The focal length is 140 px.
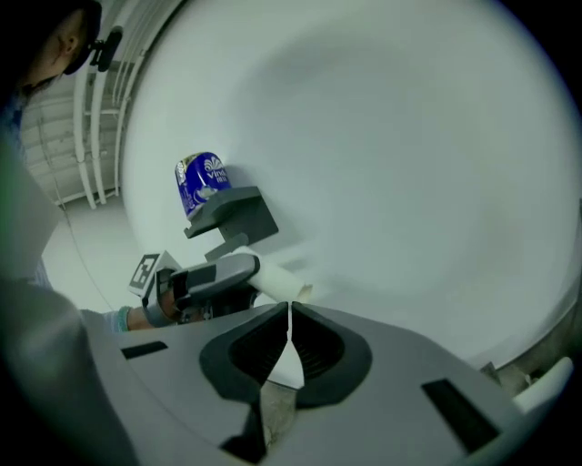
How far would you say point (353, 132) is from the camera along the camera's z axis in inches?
6.17

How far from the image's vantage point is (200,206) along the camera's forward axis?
19.1 cm

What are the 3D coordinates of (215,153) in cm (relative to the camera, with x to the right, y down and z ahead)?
(-17.2, -18.3, 26.3)

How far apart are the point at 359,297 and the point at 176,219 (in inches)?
24.97

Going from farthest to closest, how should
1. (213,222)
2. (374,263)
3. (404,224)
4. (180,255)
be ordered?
1. (180,255)
2. (213,222)
3. (374,263)
4. (404,224)

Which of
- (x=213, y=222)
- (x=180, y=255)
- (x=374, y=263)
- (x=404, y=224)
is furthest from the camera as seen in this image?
(x=180, y=255)

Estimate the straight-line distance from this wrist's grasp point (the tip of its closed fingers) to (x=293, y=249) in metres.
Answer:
0.159

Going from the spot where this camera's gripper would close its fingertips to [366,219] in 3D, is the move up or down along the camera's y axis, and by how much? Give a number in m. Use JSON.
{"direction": "up", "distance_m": 0.074}

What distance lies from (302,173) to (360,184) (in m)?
0.090

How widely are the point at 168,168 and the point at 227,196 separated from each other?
0.434 metres

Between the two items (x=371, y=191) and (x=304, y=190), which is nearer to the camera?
(x=371, y=191)

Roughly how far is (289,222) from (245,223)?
0.103 metres

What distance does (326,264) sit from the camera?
9.63 inches

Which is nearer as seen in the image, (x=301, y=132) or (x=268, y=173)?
(x=301, y=132)

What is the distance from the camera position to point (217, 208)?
18.8 centimetres

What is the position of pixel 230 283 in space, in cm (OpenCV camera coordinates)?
(-5.9, 4.9, 12.4)

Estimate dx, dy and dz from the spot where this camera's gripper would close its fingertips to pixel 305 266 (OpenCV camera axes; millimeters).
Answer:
(35, 11, 159)

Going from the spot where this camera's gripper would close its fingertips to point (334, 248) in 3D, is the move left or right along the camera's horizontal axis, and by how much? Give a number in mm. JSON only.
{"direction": "right", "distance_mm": 81}

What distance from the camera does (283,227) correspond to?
25.6 centimetres

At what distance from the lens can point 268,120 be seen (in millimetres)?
195

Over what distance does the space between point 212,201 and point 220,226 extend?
16.1 centimetres

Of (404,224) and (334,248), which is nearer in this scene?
(404,224)

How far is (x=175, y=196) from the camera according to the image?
0.397m

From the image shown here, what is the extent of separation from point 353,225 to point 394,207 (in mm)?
66

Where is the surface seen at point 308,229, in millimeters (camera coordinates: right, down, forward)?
(31, -7, 237)

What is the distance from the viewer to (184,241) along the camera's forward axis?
467 millimetres

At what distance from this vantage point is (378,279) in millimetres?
211
